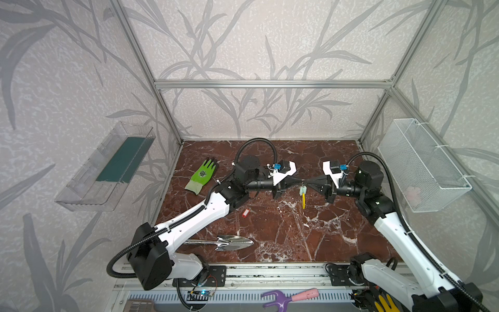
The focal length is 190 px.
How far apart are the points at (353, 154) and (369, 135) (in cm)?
17.6
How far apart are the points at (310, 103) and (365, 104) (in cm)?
31.8
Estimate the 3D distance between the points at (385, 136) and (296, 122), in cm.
48.1
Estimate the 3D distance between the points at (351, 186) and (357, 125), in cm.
74.7
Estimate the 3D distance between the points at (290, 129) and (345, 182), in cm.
67.7
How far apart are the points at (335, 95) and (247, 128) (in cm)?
54.8
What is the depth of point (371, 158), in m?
1.202
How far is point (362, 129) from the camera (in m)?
1.228
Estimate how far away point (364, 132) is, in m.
1.219
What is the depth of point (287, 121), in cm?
117.9
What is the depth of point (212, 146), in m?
1.210
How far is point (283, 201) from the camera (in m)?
0.967
